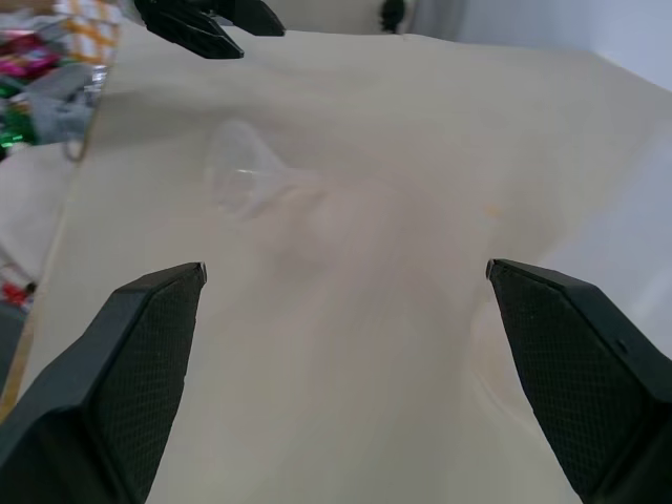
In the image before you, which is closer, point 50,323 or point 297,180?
point 50,323

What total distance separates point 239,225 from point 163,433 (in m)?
0.189

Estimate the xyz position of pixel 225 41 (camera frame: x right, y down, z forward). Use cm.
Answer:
(-7.5, -14.9, 29.2)

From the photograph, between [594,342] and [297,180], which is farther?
[297,180]

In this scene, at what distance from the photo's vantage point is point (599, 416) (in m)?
0.064

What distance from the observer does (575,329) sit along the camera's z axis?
0.226 feet

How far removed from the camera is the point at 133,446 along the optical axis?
0.211ft

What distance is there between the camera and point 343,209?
279mm

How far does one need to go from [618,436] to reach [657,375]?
1.1cm

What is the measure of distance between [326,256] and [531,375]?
6.63 inches

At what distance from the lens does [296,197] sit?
0.281 metres

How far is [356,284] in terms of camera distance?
231 millimetres

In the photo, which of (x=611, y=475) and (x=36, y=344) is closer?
(x=611, y=475)

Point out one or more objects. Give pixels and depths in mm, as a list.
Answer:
- short stem (298, 180): 294 mm

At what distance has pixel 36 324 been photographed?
195mm

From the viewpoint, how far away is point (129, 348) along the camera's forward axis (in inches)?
2.50

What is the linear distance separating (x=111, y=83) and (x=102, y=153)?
13.8 cm

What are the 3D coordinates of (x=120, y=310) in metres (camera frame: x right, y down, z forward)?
(-0.035, 0.010, 0.069)
